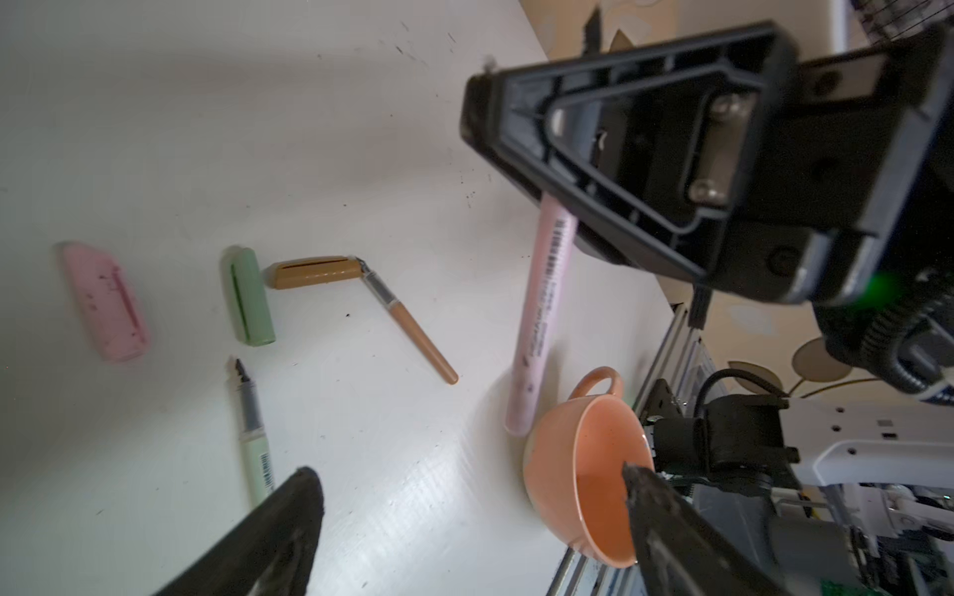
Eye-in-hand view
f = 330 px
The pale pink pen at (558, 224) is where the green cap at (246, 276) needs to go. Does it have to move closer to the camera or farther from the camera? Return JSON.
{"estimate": "closer"}
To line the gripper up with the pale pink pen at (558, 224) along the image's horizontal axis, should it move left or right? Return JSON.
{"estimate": "right"}
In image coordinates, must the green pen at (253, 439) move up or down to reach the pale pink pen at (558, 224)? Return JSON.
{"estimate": "up"}
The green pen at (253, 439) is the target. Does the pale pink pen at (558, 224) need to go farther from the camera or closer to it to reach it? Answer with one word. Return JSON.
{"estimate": "farther"}
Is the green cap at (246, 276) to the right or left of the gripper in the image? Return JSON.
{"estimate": "left"}
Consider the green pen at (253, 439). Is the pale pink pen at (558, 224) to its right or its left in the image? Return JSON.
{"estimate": "right"}
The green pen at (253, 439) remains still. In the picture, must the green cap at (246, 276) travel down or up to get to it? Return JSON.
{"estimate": "down"}
